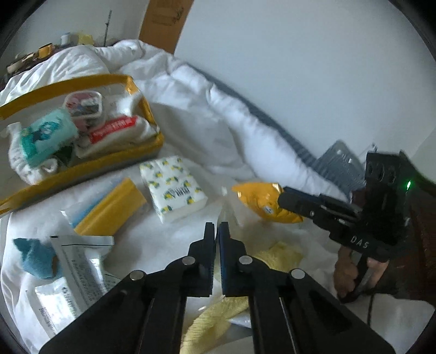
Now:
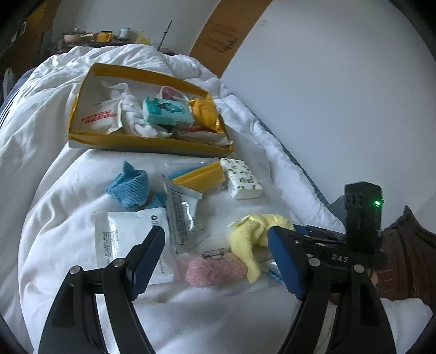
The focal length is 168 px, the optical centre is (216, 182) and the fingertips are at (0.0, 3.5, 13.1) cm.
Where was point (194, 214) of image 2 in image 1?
[104, 271]
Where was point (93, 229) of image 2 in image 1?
[32, 307]
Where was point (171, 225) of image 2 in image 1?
[79, 297]
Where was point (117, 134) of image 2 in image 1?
[12, 196]
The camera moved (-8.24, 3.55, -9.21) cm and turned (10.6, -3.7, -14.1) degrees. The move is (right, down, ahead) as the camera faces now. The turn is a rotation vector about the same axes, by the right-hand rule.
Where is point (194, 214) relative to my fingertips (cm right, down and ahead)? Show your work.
In image 1: (104, 271)
Lens distortion: too large to triangulate
Estimated depth ≈ 18.4 cm
Right of the camera = (x - centre x) * depth / focal length = (194 - 216) * 18.4 / 168 = -2.4 cm
Down from the camera = (y - centre y) * depth / focal length = (214 - 182) * 18.4 / 168 = 3.5 cm
Offset = (right, down, depth) - fingertips = (-2.4, 3.5, 18.4) - (0.0, 3.5, 13.1) = (-2.4, 0.0, 5.3) cm
Between the fingers? no
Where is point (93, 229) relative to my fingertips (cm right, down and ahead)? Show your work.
In image 1: (32, 307)
Lens distortion: too large to triangulate
Estimated depth ≈ 13.4 cm
Right of the camera ≈ -12.8 cm
Down from the camera ≈ 4.8 cm
Offset = (right, down, depth) - fingertips = (-12.8, 4.8, 13.4) - (0.0, 3.5, 13.1) = (-12.8, 1.3, 0.3) cm
Between the fingers? no
